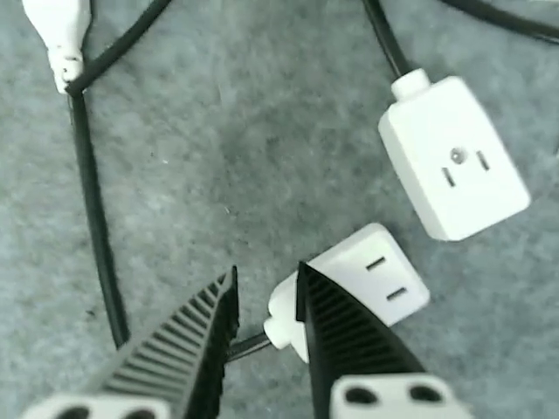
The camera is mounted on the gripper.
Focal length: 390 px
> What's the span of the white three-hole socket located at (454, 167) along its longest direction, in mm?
Best guess, 56 millimetres.
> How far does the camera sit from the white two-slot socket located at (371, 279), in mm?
Close to 129 millimetres.
